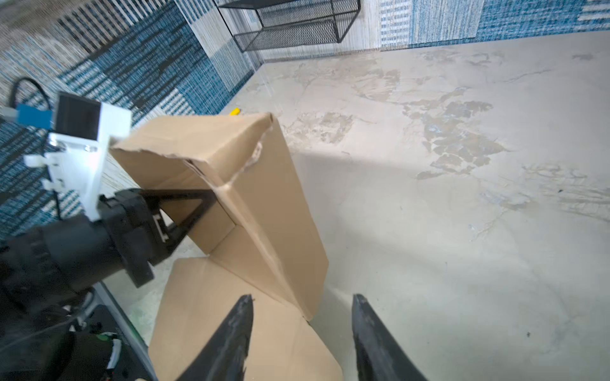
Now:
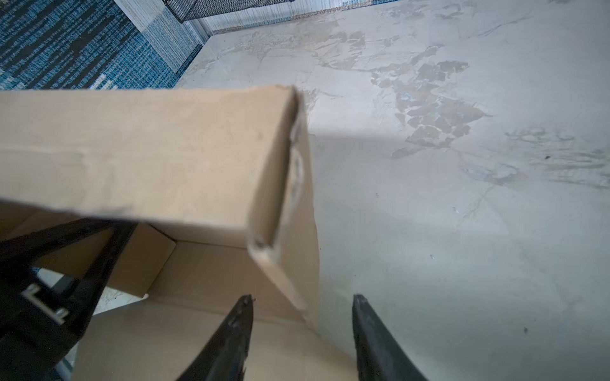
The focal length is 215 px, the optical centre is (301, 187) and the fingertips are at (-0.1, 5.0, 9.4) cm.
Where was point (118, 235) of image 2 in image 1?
[202, 205]
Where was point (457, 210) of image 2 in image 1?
[473, 227]
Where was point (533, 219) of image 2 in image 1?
[543, 241]
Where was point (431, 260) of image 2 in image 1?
[446, 267]
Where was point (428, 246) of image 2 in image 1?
[444, 255]
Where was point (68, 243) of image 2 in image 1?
[177, 199]
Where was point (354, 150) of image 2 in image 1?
[383, 169]
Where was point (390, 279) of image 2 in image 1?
[405, 282]
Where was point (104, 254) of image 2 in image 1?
[192, 214]
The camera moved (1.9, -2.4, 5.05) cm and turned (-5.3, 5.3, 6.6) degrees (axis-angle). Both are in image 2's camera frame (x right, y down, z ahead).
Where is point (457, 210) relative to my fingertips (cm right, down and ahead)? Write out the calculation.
Same point in image 1: (473, 227)
Lens distortion: small
Corrected for the turn = (473, 227) rotated by (5.3, -5.3, -6.6) degrees = (443, 187)
Shift in y = 187 - 210 = -23 px
Pixels from centre = 187 - 187 = 0 px
Depth = (focal length * move down - pixels from centre * move ahead) / shift = (215 * (-2.4) - 0 * 5.05) / (-23) = (-516 - 0) / (-23) = -516 / (-23) = 22.4 cm
Right of the camera ≈ 16.3 cm
Down from the camera ≈ 2.2 cm
Offset = (right, down, depth) - fingertips = (16.3, 2.2, 22.4) - (-0.1, 5.0, 9.4) = (16.4, -2.8, 13.0) cm
Between the fingers? no
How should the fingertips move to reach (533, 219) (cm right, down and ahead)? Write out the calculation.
Same point in image 1: (543, 241)
Lens distortion: small
Corrected for the turn = (543, 241) rotated by (5.3, -5.3, -6.6) degrees = (503, 192)
Shift in x = 503 - 533 = -30 px
Pixels from centre = 503 - 301 = 202 px
Depth = (focal length * move right - pixels from centre * move ahead) / shift = (215 * 1.9 - 202 * 5.05) / (-30) = (408.5 - 1020.1) / (-30) = -611.6 / (-30) = 20.4 cm
Right of the camera ≈ 22.1 cm
Down from the camera ≈ 2.8 cm
Offset = (right, down, depth) - fingertips = (22.1, 2.8, 20.4) - (-0.1, 5.0, 9.4) = (22.2, -2.2, 11.0) cm
Between the fingers? no
